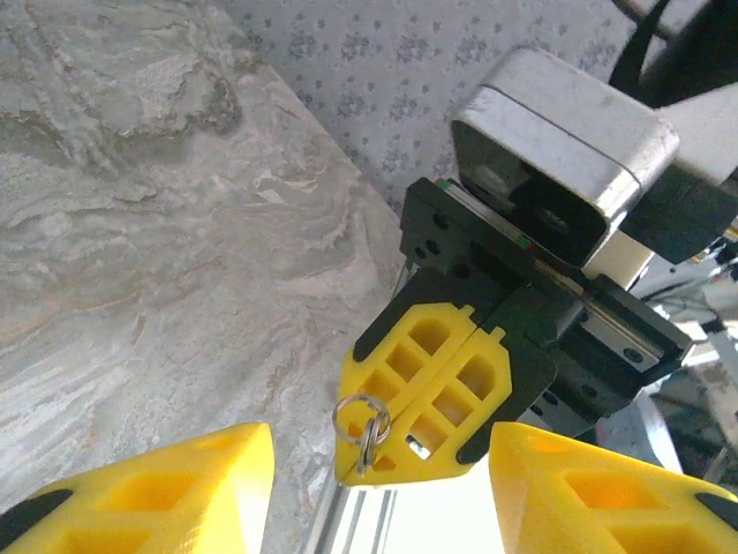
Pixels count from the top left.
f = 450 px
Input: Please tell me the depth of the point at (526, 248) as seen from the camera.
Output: 15.1 centimeters
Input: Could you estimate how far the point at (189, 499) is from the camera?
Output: 6.3 centimeters
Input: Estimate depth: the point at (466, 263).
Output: 15.3 centimeters
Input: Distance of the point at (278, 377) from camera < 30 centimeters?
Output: nope
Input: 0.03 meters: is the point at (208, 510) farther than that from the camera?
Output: yep
